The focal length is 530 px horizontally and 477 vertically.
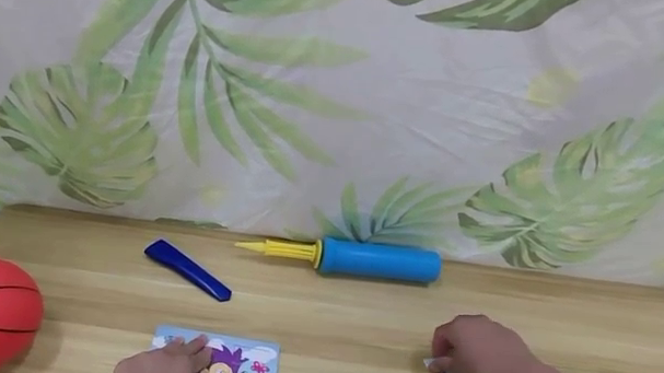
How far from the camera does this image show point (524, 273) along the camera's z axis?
0.815 m

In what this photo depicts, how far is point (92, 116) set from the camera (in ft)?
1.900

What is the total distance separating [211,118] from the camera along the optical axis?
621mm

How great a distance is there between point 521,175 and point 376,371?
31.8 cm

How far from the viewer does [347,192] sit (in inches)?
28.12

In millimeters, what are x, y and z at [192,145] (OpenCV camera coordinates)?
(-172, -57, 650)

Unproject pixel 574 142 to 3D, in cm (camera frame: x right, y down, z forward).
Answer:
(27.2, -5.2, 67.9)

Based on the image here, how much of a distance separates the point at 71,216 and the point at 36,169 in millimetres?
87

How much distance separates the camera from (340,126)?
649 mm

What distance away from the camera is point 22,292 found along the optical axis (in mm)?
496

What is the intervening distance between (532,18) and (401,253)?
332 mm

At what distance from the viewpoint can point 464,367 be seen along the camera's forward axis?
1.823ft

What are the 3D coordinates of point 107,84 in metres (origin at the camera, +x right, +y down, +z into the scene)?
(-0.241, -0.124, 0.559)

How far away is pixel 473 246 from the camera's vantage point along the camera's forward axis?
794 millimetres

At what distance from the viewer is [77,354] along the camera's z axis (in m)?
0.537

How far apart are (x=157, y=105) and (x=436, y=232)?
422 millimetres
